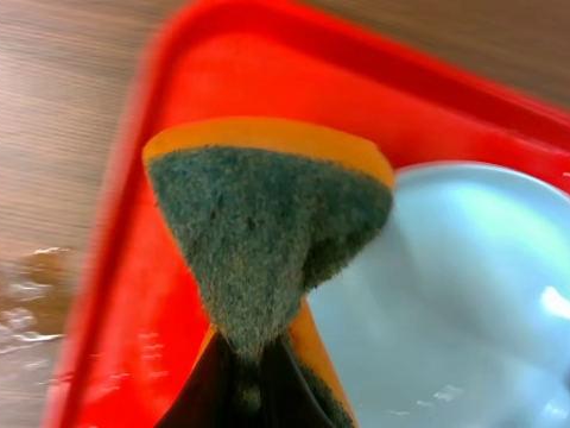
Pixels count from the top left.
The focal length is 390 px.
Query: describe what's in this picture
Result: A dark gripper is holding a pinched green-and-orange sponge over a red tray with a pale plate in it, all on a brown wood-look surface.
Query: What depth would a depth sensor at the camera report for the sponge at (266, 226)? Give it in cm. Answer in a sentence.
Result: From the lens, the sponge at (266, 226) is about 7.7cm away.
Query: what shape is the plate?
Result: The plate is round.
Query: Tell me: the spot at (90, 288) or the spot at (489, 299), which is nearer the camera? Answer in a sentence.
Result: In the depth comparison of the spot at (90, 288) and the spot at (489, 299), the closer one is the spot at (90, 288).
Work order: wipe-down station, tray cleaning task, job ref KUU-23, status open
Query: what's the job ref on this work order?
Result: The job ref is KUU-23.
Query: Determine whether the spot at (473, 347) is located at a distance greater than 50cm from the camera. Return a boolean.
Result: false
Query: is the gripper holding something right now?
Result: Yes, it's pinching a soft piece of material between its fingers.
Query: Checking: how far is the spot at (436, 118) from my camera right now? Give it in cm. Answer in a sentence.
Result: The z-distance from the camera to the spot at (436, 118) is 21.7cm.
